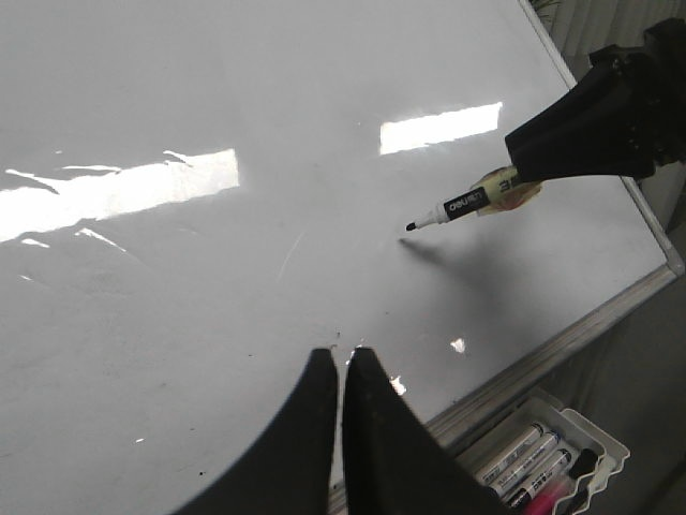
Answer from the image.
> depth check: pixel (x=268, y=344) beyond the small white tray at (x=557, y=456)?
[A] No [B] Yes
A
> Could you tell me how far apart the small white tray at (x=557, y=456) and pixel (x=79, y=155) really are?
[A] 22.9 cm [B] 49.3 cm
B
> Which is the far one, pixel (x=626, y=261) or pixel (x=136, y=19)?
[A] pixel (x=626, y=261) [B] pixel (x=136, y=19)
A
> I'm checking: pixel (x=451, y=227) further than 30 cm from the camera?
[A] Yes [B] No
A
